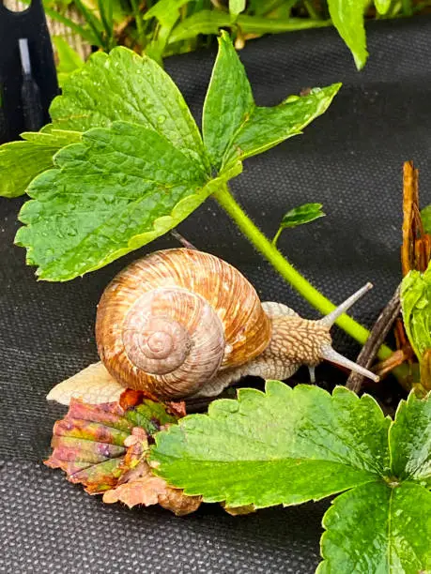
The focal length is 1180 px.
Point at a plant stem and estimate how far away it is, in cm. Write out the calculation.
Location: (290, 270)
Endpoints: (213, 193), (384, 358)
Size in pixels = √((384 - 213)² + (358 - 193)²) = 238 px
Physical size ≈ 5.7 cm
Distance = focal length × physical size / size in pixels = 1180 × 5.7 / 238 = 28.3 cm
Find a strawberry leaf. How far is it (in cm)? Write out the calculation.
Location: (275, 446)
Endpoints: (151, 460), (386, 435)
Size in pixels = √((386 - 151)² + (460 - 435)²) = 236 px
Physical size ≈ 4.9 cm
Distance = focal length × physical size / size in pixels = 1180 × 4.9 / 236 = 24.5 cm
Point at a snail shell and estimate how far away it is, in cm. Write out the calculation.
Location: (178, 322)
Endpoints: (96, 339), (261, 307)
Size in pixels = √((261 - 96)² + (339 - 307)²) = 168 px
Physical size ≈ 4.0 cm
Distance = focal length × physical size / size in pixels = 1180 × 4.0 / 168 = 28.1 cm
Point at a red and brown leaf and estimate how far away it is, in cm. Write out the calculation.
Location: (116, 451)
Endpoints: (64, 417), (199, 504)
Size in pixels = √((199 - 64)² + (504 - 417)²) = 161 px
Physical size ≈ 3.6 cm
Distance = focal length × physical size / size in pixels = 1180 × 3.6 / 161 = 26.4 cm
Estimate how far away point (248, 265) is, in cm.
33.1
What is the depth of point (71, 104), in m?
0.28
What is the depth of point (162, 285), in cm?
27.8
